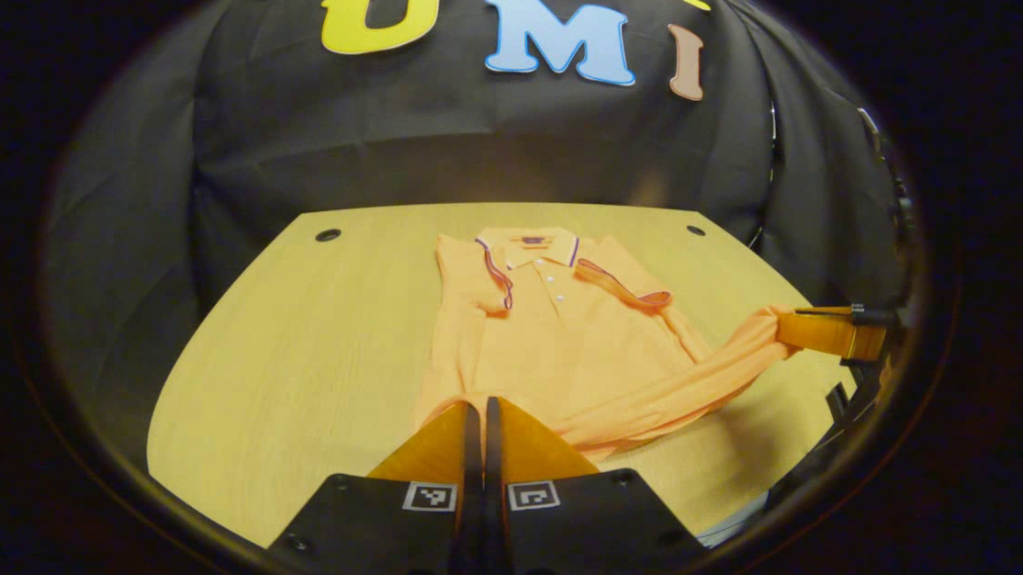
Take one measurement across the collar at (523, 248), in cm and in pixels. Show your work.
Physical size ~ 15.5 cm
Edge pixels: (487, 249), (577, 247)
Apparent size = sqrt((577 - 487)**2 + (249 - 247)**2) = 90 px
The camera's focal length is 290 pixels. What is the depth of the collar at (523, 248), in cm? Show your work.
Distance from the camera = focal length * physical size / apparent size = 290 * 15.5 / 90 = 49.9 cm
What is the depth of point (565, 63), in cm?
48.4
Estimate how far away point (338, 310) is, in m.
0.36
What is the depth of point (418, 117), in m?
0.58
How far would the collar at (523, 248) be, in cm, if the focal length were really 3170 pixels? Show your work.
Distance from the camera = focal length * physical size / apparent size = 3170 * 15.5 / 90 = 545.9 cm
